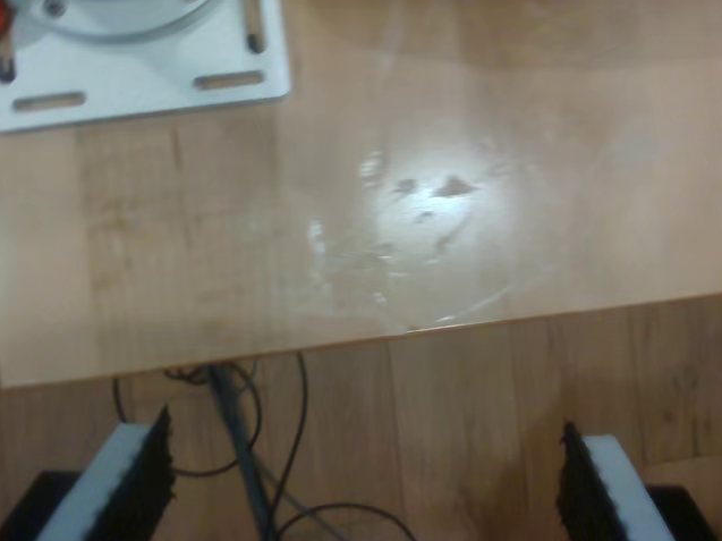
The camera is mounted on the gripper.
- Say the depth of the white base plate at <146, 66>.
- 29.2 centimetres
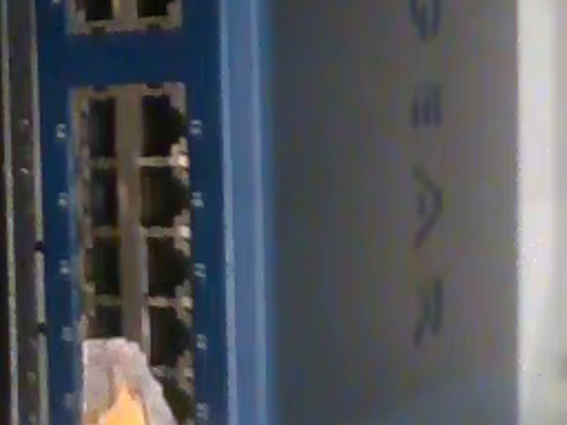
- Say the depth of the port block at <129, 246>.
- 27.2 centimetres
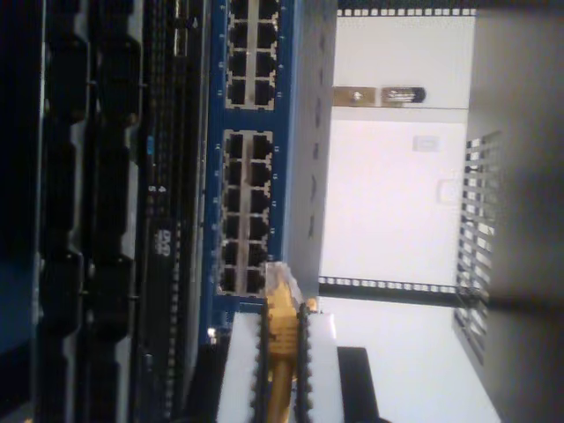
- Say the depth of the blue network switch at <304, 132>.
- 32.0 centimetres
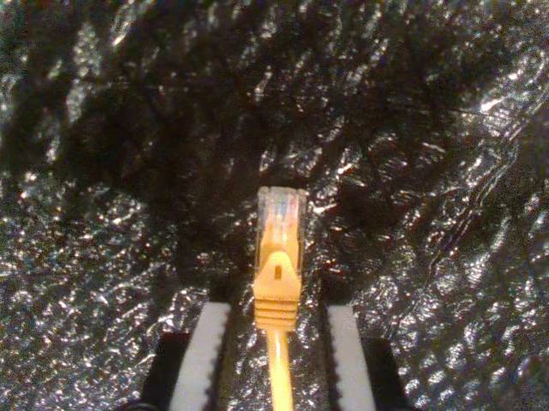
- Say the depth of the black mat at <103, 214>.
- 12.6 centimetres
